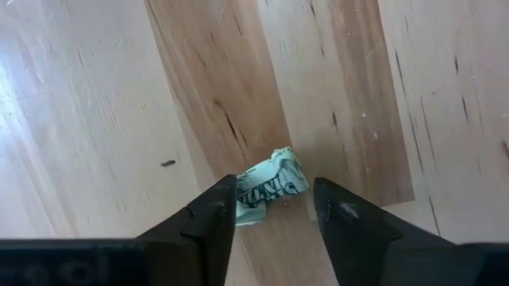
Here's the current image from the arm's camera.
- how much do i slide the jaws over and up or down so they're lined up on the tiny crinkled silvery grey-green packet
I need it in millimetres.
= 3 left, then 9 up
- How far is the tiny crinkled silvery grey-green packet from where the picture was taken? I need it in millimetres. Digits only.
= 101
